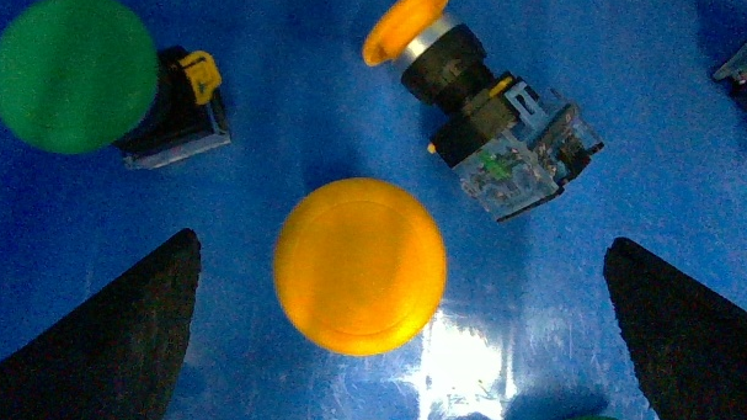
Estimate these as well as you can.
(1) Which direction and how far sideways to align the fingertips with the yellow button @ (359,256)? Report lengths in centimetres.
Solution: Left: 0.7cm
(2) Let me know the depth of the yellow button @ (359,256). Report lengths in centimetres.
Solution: Approx. 10.7cm
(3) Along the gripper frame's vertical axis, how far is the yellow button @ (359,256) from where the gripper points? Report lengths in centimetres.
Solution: Down: 0.6cm
